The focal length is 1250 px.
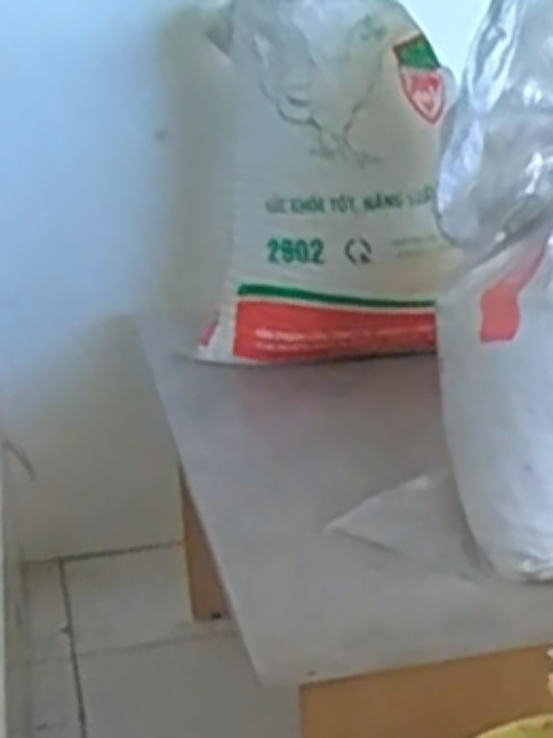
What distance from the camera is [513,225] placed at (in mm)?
1113

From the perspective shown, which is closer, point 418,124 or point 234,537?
point 234,537

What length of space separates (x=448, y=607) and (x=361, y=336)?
2.184 feet

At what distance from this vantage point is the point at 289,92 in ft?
5.10

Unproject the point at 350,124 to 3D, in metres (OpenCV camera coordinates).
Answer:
(0.090, -0.287, 1.533)

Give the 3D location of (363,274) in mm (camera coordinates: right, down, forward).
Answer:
(109, -116, 1581)

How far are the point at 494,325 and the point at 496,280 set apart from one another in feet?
0.20

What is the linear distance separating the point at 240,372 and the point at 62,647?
58.2cm

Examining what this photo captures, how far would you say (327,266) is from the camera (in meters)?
1.57

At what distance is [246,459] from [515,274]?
0.36 metres

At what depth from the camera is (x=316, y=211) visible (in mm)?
1564

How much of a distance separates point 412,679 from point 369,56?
0.79m

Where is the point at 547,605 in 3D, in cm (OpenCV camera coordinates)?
(22.3, 19.3, 100.4)

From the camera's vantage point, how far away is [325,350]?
162.6cm

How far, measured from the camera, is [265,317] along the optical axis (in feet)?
5.29

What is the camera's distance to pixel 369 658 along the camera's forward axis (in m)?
0.97

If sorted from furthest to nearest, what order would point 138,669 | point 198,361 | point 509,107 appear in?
1. point 138,669
2. point 198,361
3. point 509,107

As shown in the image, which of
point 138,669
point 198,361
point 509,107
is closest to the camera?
point 509,107

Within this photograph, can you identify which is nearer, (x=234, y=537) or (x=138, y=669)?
(x=234, y=537)

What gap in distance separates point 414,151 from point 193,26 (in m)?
0.43

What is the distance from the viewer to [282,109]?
154.5 cm

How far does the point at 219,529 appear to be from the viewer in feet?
3.91
